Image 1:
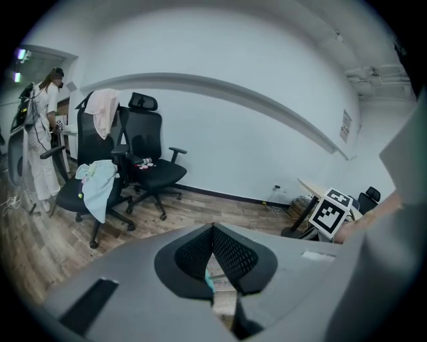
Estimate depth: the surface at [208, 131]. ~1.19 m
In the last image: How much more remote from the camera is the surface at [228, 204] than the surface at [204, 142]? ~0.21 m
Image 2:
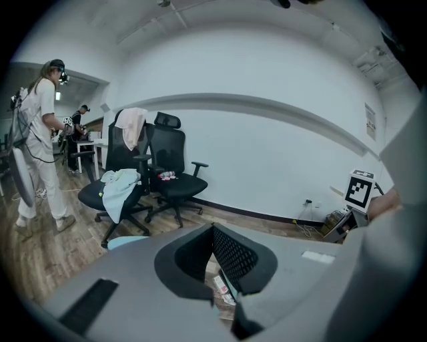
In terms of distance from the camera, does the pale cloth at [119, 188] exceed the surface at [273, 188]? no
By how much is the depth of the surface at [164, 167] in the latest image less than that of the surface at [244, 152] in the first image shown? 0.19 m
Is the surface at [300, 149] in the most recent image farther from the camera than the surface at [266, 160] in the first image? no
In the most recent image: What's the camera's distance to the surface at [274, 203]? ~1.22 m
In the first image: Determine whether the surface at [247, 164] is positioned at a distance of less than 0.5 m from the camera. no
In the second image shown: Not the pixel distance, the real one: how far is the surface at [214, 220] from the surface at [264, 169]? ~0.89 m
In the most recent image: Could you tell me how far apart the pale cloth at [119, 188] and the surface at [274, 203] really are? ~1.67 m
